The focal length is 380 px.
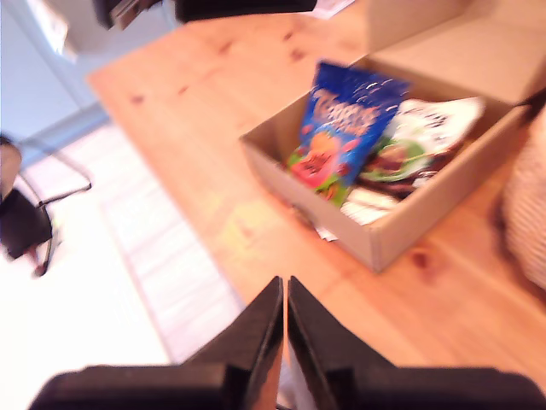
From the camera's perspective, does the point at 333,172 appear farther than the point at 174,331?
No

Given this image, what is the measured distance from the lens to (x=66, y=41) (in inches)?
65.21

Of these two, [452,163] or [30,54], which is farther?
[30,54]

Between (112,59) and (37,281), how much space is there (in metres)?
1.65

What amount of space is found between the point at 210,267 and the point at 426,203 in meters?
1.00

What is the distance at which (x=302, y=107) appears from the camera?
45.2 centimetres

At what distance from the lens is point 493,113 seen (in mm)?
384

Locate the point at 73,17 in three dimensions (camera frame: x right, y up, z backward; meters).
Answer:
(-0.862, 0.796, -1.626)

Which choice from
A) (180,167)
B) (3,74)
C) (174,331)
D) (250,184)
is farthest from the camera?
(3,74)

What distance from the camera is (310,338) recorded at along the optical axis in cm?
8.8

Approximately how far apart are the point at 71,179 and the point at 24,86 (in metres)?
0.43

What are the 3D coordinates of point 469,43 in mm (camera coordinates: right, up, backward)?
(232, 199, -471)

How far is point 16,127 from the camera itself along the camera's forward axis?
5.721 feet

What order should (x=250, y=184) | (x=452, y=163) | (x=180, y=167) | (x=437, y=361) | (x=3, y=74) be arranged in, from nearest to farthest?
(x=437, y=361)
(x=452, y=163)
(x=250, y=184)
(x=180, y=167)
(x=3, y=74)

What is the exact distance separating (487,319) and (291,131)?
0.916 feet

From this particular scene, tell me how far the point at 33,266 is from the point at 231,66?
1.404 ft

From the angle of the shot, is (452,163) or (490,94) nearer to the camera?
(452,163)

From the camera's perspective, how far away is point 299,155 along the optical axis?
0.43 metres

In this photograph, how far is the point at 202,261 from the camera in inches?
49.96

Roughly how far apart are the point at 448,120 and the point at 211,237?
0.28 metres

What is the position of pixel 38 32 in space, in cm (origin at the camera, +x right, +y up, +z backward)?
(-98.7, 71.6, -158.7)

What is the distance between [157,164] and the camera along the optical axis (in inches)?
20.78

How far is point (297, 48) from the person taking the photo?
65.1cm
